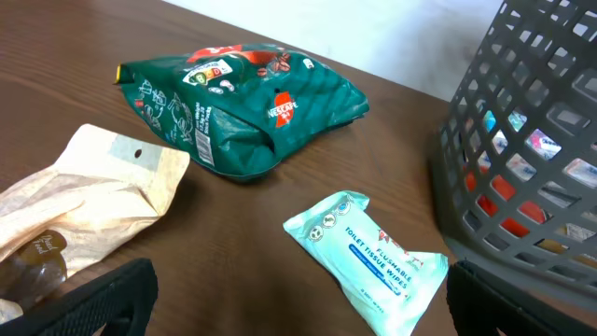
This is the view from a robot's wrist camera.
<question>If a finger tracing straight across the picture must touch the beige pouch before the light blue wipes packet at (390, 278), does it start from the right or left?
A: left
B: right</question>
<answer>A</answer>
<question>If a person has spotted the beige pouch, is looking rightward in the picture the right advice for finding the light blue wipes packet at (390, 278)?
A: yes
B: no</question>
<answer>A</answer>
